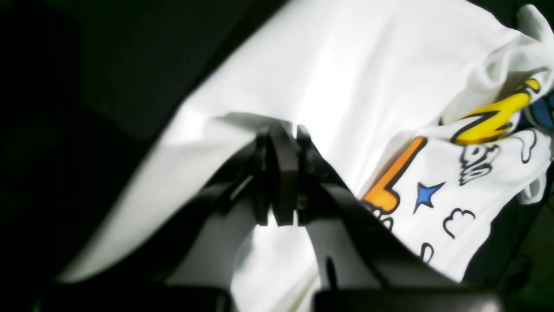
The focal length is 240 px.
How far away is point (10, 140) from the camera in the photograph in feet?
0.250

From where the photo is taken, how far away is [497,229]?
267 mm

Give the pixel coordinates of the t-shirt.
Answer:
(329,79)
